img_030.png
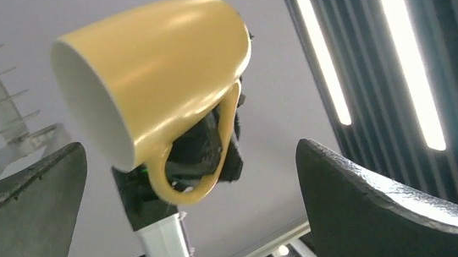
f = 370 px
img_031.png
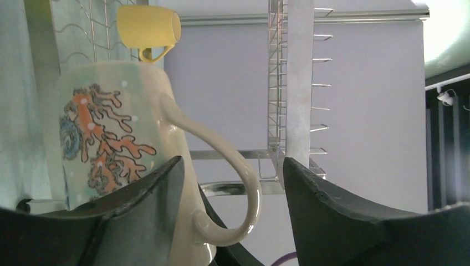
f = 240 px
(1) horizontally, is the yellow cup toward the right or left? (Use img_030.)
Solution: left
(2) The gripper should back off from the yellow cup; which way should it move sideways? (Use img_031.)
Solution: right
